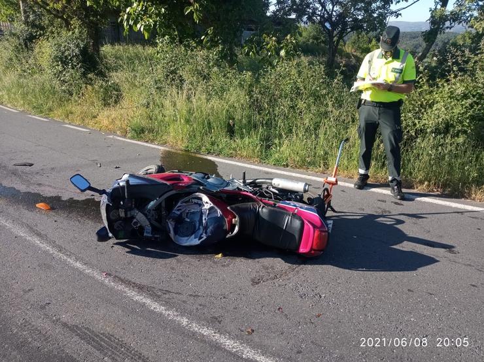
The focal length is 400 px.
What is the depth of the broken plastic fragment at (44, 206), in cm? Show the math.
Edges: (35, 204), (51, 208)
True size ~ 20.4 cm
Size in pixels = sqrt((51 - 35)**2 + (208 - 204)**2) = 16 px
Depth = focal length * true size / size in pixels = 400 * 20.4 / 16 = 510.0 cm
